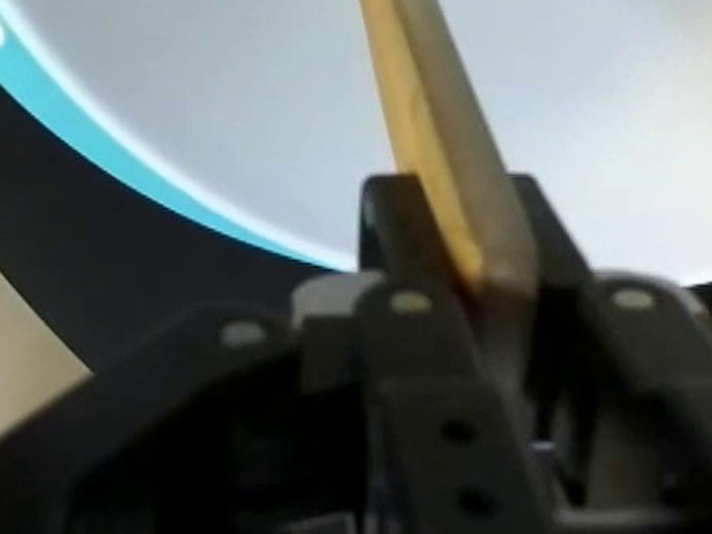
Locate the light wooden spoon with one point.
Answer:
(412, 21)

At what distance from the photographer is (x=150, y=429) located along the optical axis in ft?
0.352

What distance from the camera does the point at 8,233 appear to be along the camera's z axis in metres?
0.627

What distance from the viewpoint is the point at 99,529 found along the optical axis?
0.102 metres

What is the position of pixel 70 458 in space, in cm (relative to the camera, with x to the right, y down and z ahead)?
(-2.5, 1.6, 10.2)

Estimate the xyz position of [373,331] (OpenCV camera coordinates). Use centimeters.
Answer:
(0.2, 0.6, 12.3)

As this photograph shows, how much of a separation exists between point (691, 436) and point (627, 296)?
3.4cm

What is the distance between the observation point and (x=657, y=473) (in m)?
0.111

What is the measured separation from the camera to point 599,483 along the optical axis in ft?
0.425

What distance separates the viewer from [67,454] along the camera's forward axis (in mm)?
103

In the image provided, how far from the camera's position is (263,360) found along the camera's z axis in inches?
4.69

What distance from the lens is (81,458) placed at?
0.102m
